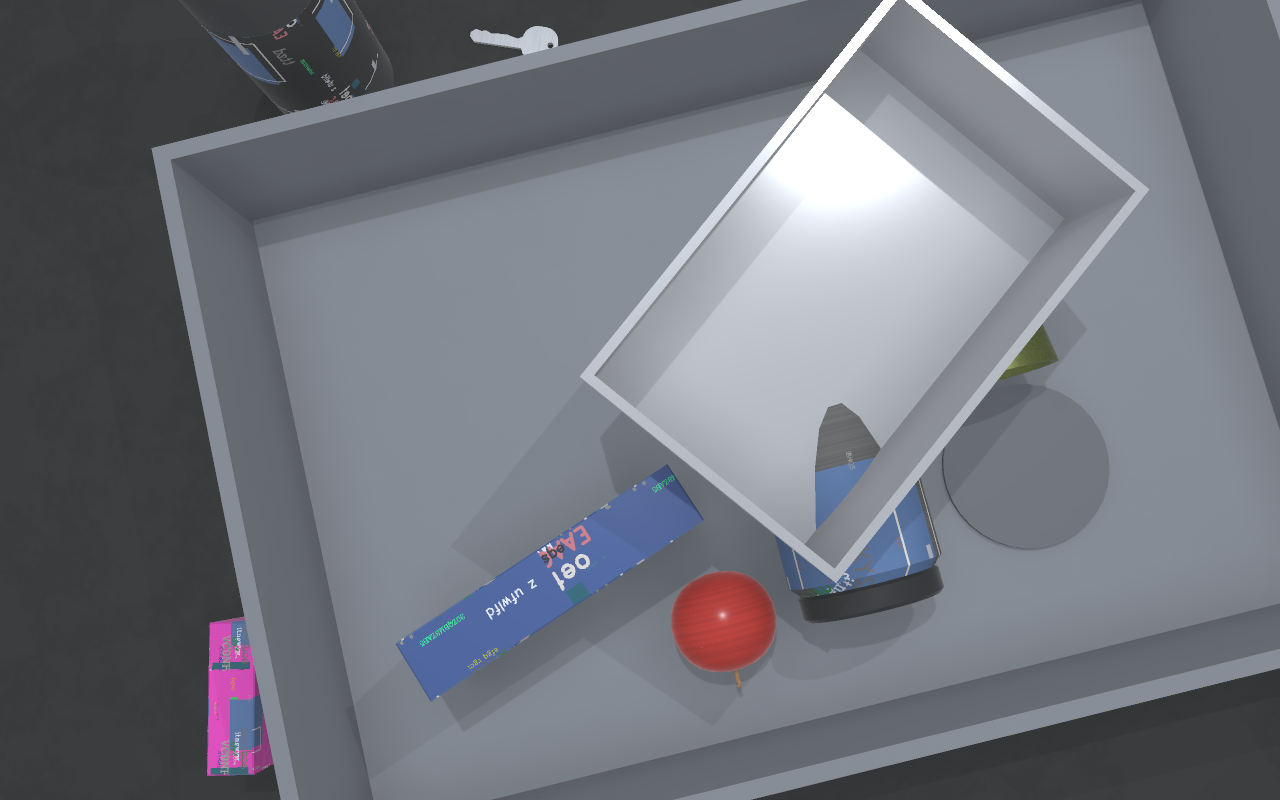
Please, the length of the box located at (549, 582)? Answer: Probably 6.7 inches.
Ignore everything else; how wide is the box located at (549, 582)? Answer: I'd say 1.4 inches.
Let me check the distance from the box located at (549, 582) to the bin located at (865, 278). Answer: It's about 9.2 inches.
